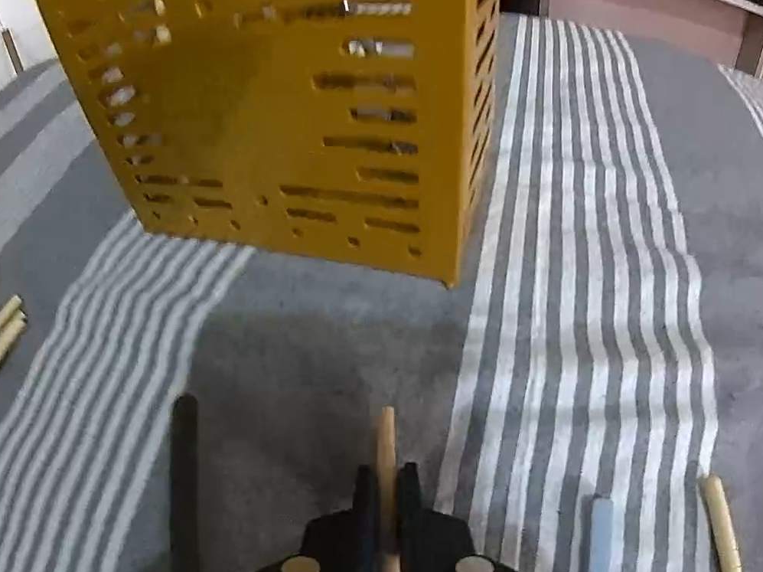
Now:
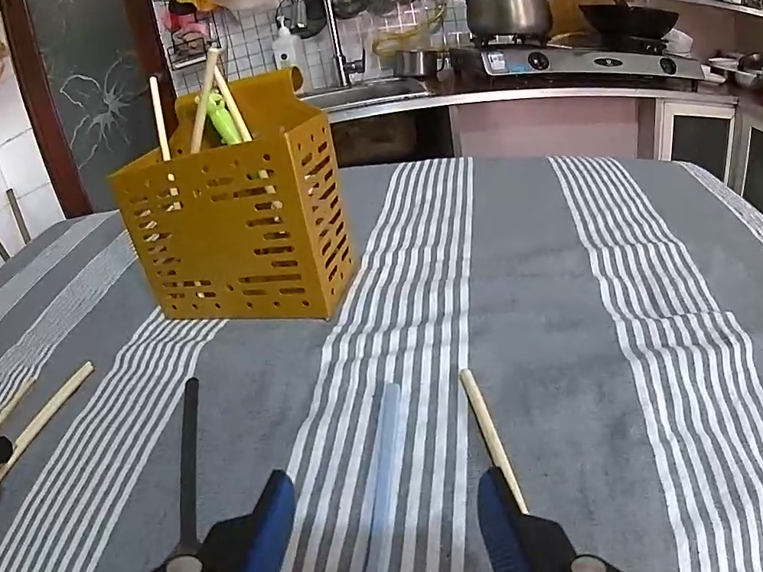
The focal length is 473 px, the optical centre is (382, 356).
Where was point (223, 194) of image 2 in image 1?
[266, 12]
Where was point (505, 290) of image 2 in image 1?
[746, 300]
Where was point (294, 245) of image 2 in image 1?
[418, 141]
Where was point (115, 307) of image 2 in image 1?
[72, 200]
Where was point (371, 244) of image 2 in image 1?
[509, 136]
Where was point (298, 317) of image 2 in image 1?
[395, 271]
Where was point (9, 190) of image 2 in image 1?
[5, 31]
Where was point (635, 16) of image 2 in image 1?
out of view
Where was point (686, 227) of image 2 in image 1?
out of view
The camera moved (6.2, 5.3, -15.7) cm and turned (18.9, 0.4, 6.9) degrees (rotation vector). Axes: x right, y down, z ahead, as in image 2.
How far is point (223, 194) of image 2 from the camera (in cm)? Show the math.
In image 1: (266, 12)
Lens distortion: too large to triangulate
Estimated depth ≈ 27.7 cm
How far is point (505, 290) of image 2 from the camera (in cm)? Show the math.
In image 1: (746, 300)
Lens distortion: too large to triangulate
Estimated depth ≈ 30.7 cm
